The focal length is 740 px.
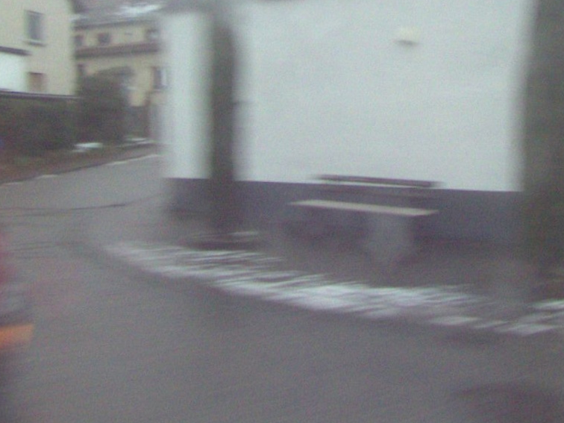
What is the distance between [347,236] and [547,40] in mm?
4103

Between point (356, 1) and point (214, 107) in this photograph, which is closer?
point (214, 107)

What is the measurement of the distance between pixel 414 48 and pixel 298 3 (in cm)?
216

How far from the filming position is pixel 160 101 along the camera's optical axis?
13.7 meters

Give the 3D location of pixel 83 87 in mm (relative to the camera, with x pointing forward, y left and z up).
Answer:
(28524, 7648, 4614)

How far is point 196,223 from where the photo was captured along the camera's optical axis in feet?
38.1

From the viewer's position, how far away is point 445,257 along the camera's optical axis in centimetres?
915

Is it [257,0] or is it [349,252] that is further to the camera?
[257,0]

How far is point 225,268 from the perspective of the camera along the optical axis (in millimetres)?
8362

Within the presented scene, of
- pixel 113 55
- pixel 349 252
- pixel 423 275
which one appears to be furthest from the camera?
pixel 113 55

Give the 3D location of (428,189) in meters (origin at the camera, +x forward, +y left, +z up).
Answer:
(10.42, -2.07, 0.30)

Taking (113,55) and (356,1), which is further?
(113,55)

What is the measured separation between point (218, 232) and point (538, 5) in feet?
16.5

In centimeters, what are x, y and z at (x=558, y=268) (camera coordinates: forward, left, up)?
(808, -302, -60)

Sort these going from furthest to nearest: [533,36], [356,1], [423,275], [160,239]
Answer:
[356,1] → [160,239] → [423,275] → [533,36]

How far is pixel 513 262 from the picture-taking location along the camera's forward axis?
812 cm

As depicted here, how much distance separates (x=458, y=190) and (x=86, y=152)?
17.9 m

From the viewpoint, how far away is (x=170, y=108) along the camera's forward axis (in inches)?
525

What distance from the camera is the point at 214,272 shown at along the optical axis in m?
8.14

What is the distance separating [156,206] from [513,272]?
24.9 feet

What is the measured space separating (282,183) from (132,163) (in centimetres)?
1232

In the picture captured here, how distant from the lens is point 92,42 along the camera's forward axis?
157 ft

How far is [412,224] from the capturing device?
33.5 ft
